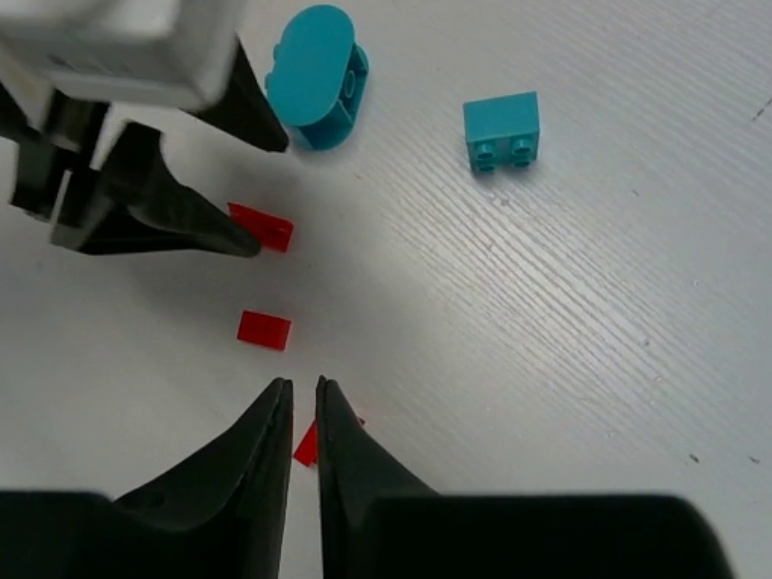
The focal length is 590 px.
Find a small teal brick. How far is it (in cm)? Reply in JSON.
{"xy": [502, 126], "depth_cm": 25.8}
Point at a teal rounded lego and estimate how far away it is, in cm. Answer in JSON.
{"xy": [321, 70], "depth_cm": 28.7}
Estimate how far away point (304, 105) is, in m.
0.287
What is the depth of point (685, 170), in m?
0.263
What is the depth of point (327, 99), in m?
0.284
